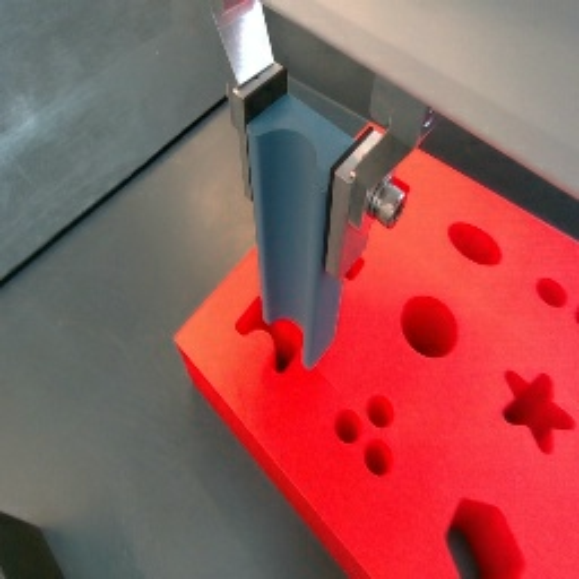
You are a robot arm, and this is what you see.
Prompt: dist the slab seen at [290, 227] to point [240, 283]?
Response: That's roughly 10 centimetres.

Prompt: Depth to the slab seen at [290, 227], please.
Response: Around 15 centimetres.

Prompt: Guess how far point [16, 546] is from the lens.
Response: Looks like 19 centimetres.

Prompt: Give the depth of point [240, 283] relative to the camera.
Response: Estimated at 24 centimetres.

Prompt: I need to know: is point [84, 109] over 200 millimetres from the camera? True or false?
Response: True

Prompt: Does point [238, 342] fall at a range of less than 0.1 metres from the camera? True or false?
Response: False

